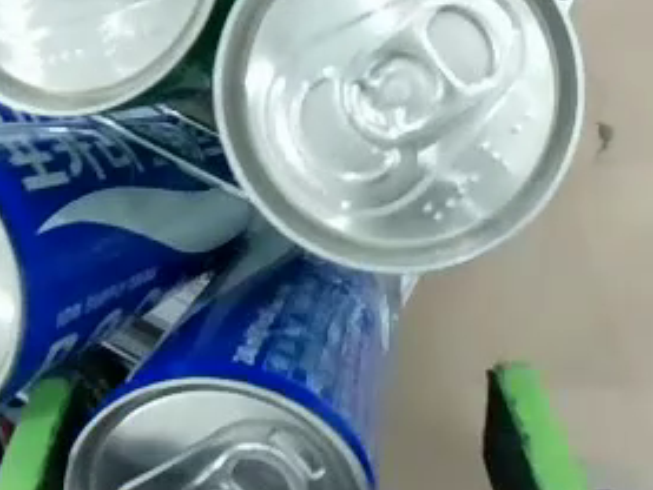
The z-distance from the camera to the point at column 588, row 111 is 9.9 inches.
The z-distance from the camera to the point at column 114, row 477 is 4.8 inches.
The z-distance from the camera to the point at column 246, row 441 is 4.7 inches.
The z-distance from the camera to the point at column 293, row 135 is 4.7 inches.
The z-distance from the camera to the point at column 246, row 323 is 6.0 inches.
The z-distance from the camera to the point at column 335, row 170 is 4.7 inches.
